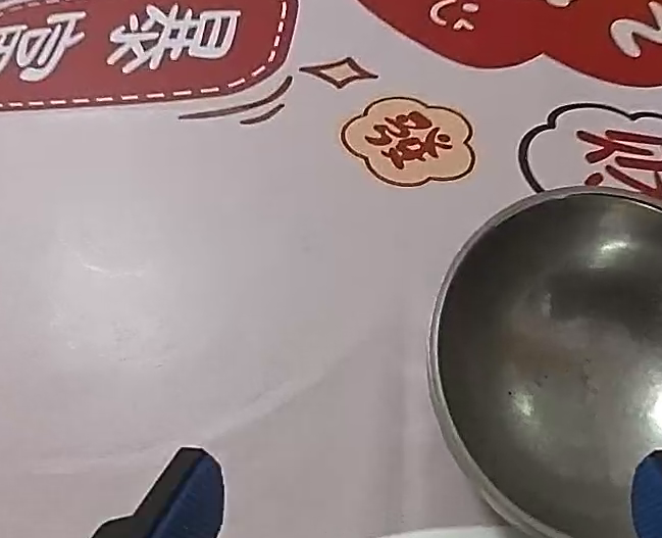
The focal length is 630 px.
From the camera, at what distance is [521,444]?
0.562 feet

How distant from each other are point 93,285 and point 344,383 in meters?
0.108

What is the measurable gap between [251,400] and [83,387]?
0.214 ft

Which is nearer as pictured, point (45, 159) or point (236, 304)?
point (236, 304)

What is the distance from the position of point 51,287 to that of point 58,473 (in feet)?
0.247

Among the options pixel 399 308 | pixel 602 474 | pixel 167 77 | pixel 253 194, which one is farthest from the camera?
pixel 167 77

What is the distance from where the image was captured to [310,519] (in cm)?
19.5

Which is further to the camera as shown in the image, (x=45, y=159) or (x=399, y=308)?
(x=45, y=159)

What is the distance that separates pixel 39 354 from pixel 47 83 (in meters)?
0.151

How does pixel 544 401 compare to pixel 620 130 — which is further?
pixel 620 130

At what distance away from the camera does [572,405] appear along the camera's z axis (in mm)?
178

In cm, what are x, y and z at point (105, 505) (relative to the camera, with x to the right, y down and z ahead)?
(-8.1, 8.0, 19.8)

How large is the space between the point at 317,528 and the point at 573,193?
0.135 metres

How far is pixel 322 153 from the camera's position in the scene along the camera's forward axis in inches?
10.43

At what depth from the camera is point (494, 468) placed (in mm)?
158

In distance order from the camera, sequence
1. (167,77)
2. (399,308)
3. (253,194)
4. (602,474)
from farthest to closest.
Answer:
(167,77)
(253,194)
(399,308)
(602,474)

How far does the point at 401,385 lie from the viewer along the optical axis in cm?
21.5

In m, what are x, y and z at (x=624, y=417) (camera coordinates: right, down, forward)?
(0.089, 0.045, 0.174)

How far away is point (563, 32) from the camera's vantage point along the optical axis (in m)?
0.303

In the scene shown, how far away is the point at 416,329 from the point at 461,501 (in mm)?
64

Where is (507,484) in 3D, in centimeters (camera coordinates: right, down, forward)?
(4.6, 5.7, 15.4)

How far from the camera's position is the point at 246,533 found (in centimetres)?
19.3

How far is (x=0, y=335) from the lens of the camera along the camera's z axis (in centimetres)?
23.0
